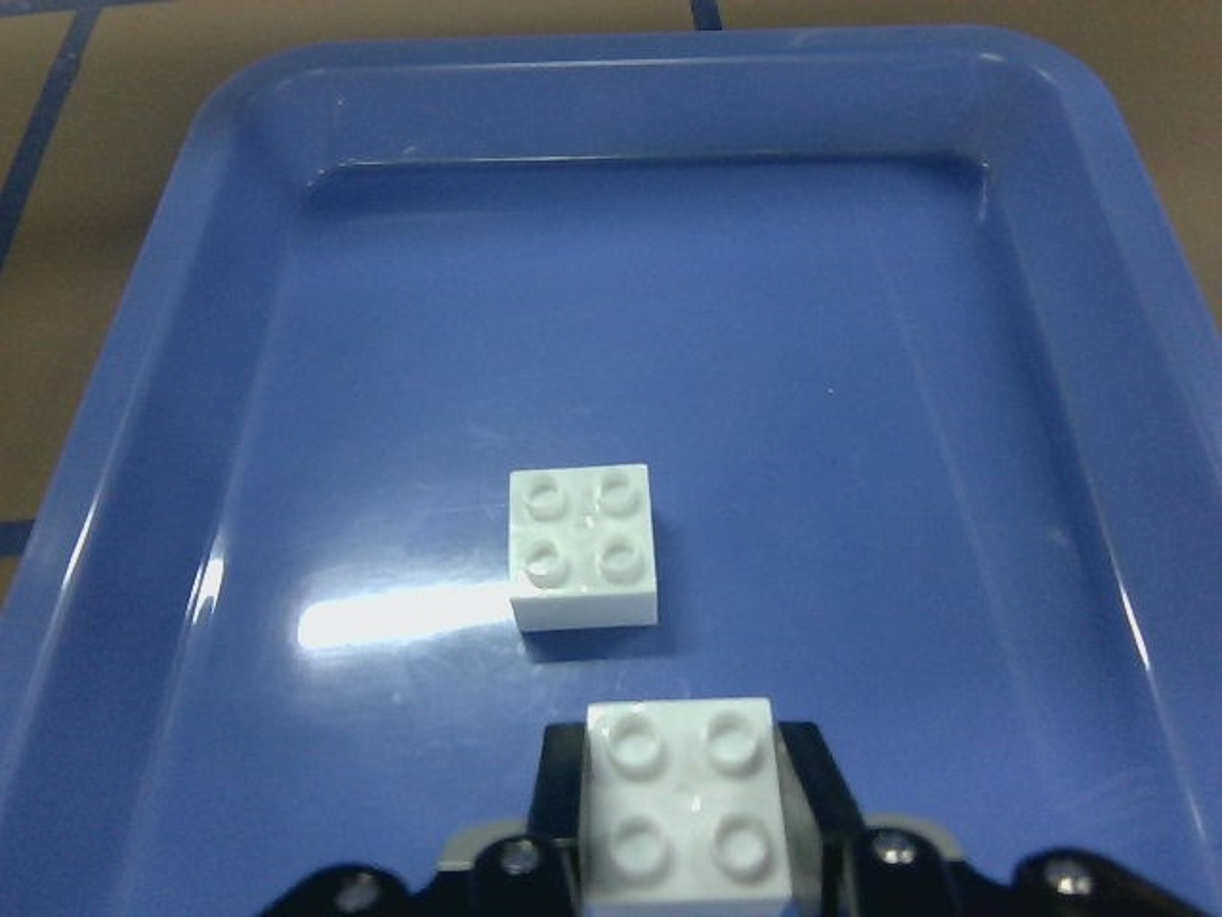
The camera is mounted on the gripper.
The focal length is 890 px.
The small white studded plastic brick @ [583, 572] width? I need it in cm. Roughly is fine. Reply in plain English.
3 cm or so.
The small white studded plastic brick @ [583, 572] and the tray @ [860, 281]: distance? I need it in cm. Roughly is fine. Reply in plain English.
That's roughly 12 cm.
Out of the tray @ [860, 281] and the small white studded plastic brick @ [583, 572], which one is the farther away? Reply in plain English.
That would be the tray.
